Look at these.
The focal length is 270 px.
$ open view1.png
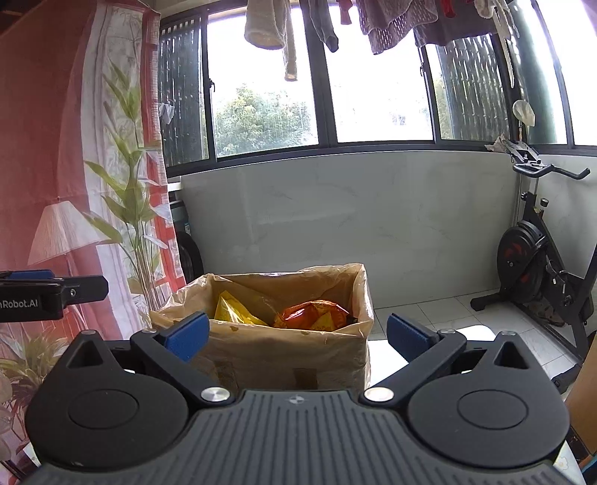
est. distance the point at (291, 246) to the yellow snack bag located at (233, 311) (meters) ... 1.3
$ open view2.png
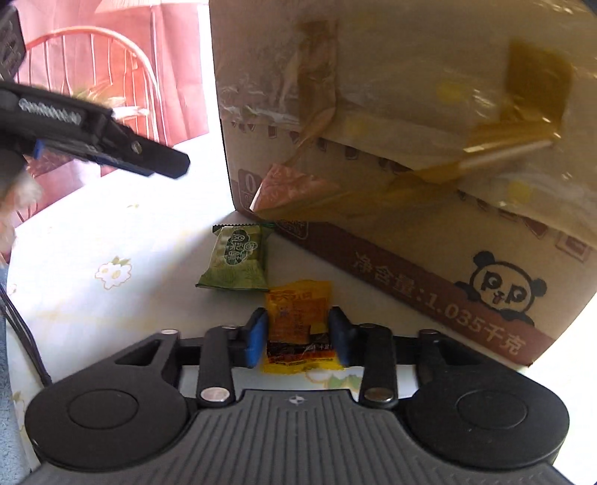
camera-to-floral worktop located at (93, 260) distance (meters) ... 0.2
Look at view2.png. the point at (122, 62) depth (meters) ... 0.3
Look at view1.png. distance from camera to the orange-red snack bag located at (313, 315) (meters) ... 0.4
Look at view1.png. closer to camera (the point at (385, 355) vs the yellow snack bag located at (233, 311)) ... yellow snack bag located at (233, 311)
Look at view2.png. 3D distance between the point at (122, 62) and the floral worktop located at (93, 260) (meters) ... 0.4
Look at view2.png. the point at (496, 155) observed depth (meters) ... 0.1
